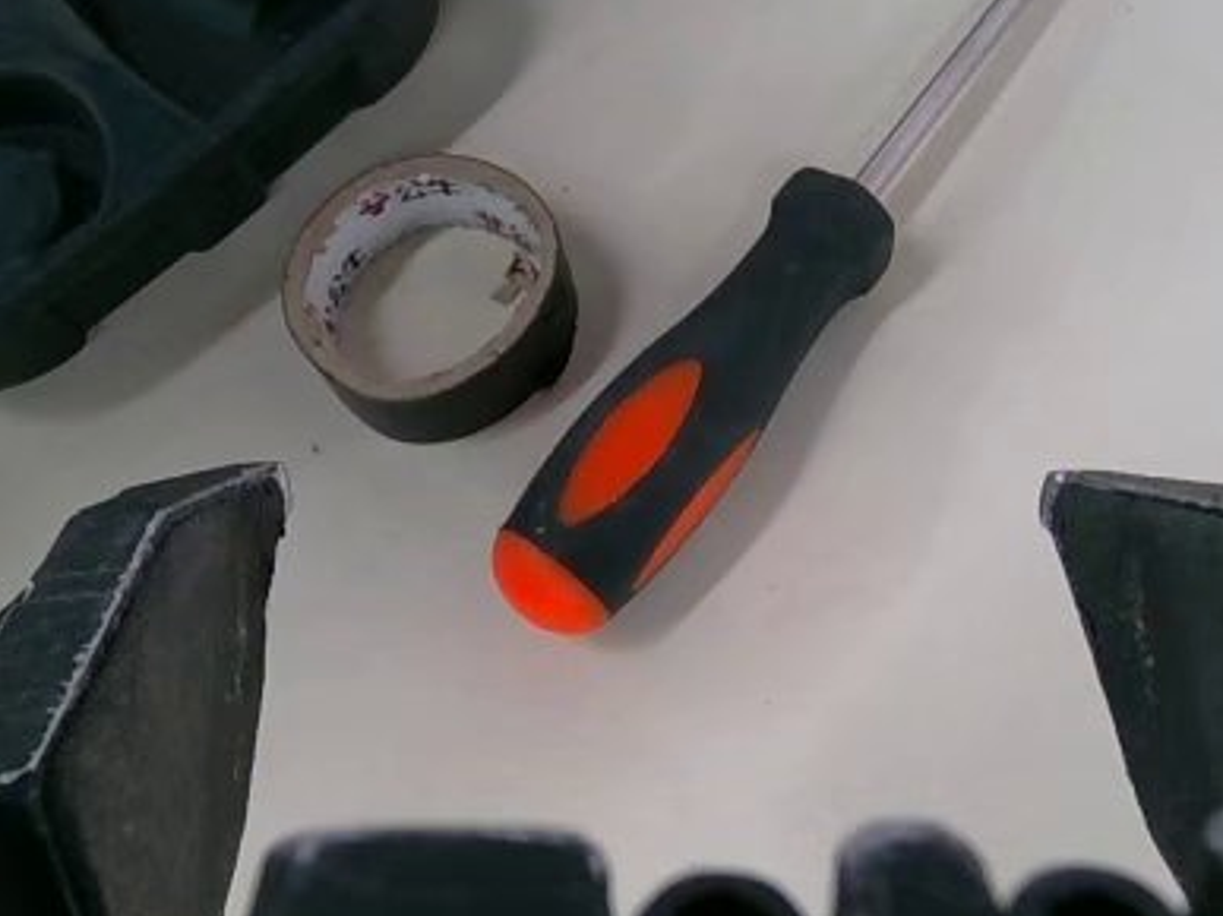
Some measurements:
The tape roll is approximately 0.047 metres in width.
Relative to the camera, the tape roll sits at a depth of 0.225 metres.
